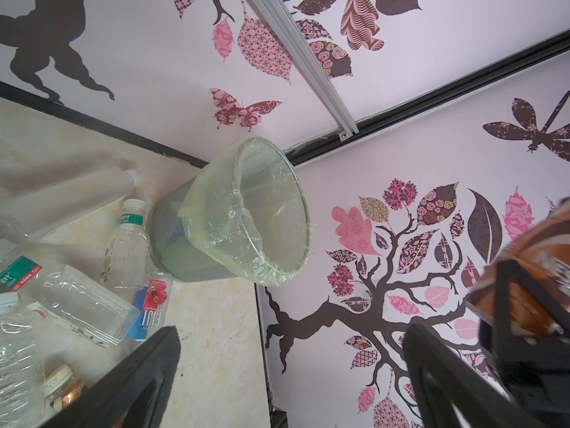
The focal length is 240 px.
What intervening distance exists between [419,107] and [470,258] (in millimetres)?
386

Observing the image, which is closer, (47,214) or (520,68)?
(47,214)

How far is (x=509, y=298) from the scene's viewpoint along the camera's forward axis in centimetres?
21.1

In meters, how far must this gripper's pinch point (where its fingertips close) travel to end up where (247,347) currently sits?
0.683

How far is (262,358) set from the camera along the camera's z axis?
73.9 centimetres

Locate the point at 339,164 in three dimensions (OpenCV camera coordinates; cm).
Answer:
(17.8, -15.1, 76.4)

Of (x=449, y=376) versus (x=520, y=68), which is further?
(x=520, y=68)

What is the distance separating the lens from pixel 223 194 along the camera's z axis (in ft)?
1.231

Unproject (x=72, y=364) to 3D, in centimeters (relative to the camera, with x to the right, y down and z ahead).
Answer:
(-32.7, 21.6, 38.5)

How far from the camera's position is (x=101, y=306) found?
37.8cm

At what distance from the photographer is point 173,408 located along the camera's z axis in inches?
19.37

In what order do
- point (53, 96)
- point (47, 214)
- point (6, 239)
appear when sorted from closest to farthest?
point (6, 239) → point (47, 214) → point (53, 96)

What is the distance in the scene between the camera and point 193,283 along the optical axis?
1.964ft

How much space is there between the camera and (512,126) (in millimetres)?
549

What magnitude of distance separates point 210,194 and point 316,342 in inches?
22.34

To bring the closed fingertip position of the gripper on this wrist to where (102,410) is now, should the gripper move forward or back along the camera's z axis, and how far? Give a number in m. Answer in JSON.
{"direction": "back", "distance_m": 0.034}

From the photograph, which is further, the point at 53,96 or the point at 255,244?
the point at 53,96

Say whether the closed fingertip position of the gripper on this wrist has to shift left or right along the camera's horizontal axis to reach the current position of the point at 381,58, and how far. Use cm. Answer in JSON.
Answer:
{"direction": "right", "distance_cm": 20.6}

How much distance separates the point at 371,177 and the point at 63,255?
2.337 feet

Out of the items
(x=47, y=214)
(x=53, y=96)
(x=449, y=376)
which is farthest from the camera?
(x=53, y=96)

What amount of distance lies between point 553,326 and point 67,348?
1.941 ft

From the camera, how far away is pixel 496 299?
0.217m

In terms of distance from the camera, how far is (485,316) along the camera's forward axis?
227 millimetres

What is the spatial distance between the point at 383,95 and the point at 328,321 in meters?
0.616

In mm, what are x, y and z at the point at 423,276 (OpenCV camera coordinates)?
(355, 148, 610)

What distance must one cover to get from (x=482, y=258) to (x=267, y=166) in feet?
1.782

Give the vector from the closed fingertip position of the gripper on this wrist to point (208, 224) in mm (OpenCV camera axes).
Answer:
(-122, -32, 287)
